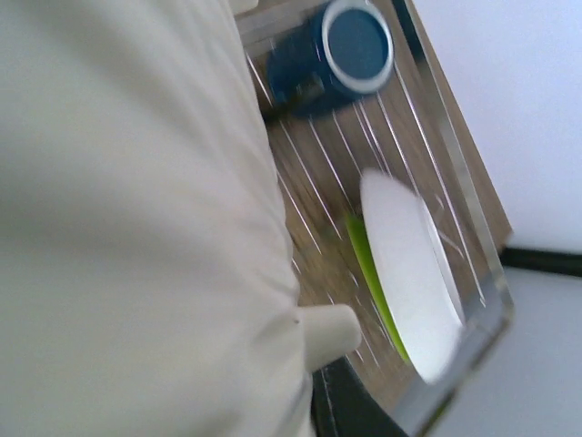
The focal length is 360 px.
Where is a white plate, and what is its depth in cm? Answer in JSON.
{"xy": [411, 263], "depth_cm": 27.6}
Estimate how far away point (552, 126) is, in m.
0.451
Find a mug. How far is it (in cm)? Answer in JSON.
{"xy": [334, 61], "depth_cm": 26.9}
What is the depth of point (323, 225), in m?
0.406
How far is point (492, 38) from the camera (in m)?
0.436
